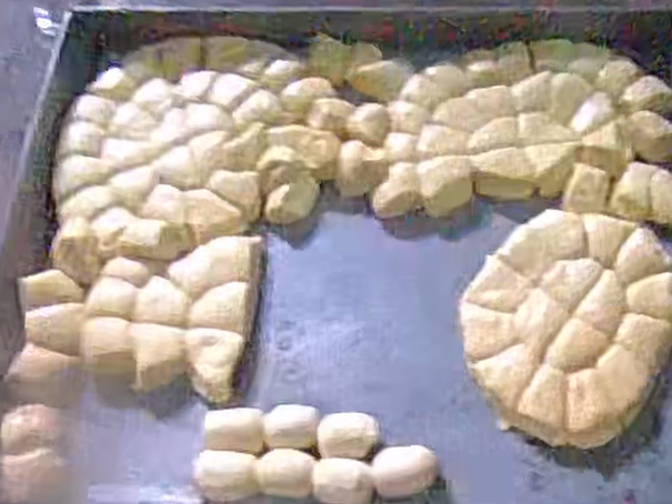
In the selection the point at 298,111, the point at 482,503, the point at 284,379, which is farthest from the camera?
the point at 298,111

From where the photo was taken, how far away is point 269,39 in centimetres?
72.0

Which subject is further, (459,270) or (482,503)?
(459,270)

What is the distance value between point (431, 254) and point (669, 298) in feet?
0.583

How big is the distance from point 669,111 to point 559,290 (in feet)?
0.597

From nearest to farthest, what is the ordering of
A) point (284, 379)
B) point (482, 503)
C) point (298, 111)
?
point (482, 503), point (284, 379), point (298, 111)

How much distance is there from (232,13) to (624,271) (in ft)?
1.276

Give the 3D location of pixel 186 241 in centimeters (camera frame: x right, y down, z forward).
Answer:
(-11.1, -0.8, 65.3)

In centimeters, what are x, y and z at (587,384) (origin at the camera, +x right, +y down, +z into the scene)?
(17.1, 9.1, 57.0)

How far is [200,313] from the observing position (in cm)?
61.6

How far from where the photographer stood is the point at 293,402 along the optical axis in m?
0.612

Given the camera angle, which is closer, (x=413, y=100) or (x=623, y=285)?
(x=623, y=285)

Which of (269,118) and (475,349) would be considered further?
(269,118)

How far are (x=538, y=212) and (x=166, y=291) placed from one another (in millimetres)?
283

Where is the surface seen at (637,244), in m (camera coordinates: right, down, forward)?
(0.220, -0.005, 0.607)

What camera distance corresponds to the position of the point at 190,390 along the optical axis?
1.998ft

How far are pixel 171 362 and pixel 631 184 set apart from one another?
36.3 centimetres

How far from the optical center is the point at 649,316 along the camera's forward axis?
586 millimetres

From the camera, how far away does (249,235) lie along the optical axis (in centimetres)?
66.0

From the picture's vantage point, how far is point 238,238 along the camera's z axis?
65.8 cm

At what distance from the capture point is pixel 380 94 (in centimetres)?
69.0

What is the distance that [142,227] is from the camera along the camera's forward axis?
649mm

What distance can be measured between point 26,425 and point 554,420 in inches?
14.01
